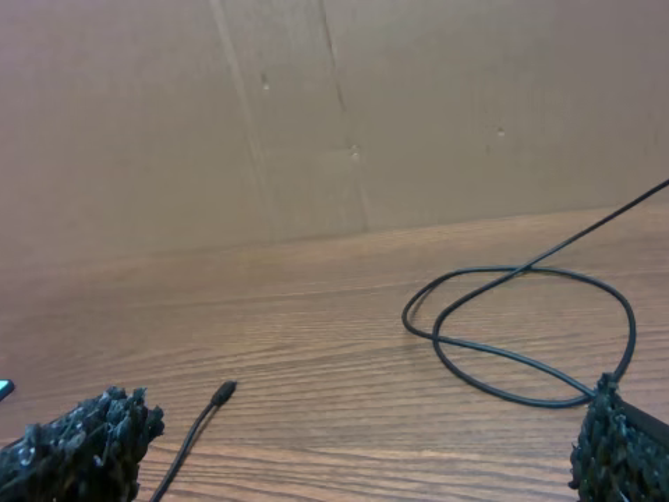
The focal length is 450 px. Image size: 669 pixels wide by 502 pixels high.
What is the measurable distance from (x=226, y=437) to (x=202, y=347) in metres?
0.14

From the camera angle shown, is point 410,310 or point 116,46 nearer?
point 410,310

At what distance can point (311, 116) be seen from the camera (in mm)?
603

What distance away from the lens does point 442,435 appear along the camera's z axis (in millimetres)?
304

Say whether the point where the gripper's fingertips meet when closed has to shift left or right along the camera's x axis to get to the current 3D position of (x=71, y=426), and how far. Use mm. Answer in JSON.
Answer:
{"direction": "left", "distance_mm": 49}

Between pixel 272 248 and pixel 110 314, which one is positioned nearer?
pixel 110 314

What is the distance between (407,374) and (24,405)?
0.38m

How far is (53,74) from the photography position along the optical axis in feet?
2.25

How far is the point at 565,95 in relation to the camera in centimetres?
50.5

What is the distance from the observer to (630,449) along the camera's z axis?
0.247 feet

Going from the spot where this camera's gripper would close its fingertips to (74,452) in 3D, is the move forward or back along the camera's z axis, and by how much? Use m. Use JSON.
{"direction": "back", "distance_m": 0.020}

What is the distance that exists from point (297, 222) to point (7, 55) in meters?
0.49

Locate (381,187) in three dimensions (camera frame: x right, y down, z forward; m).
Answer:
(0.065, -0.087, 0.619)

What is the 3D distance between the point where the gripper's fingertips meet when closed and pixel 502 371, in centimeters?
28.3

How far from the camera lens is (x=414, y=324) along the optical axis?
16.75 inches

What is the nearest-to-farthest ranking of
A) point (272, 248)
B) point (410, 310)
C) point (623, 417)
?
point (623, 417), point (410, 310), point (272, 248)

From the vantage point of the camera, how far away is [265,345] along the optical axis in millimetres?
456

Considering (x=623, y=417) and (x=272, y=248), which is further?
(x=272, y=248)

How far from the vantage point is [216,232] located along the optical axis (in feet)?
2.38

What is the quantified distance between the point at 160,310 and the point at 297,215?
225 mm

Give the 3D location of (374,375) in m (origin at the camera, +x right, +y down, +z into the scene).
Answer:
(0.034, 0.103, 0.375)

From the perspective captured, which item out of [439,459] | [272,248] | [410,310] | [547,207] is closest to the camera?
[439,459]

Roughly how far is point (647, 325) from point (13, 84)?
0.88 meters

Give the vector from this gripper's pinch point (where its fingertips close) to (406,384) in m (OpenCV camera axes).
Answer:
(0.051, 0.071, 0.262)

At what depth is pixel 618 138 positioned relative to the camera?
0.51 m

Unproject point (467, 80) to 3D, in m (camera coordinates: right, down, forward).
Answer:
(0.160, -0.204, 0.529)

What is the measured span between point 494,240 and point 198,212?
0.45 metres
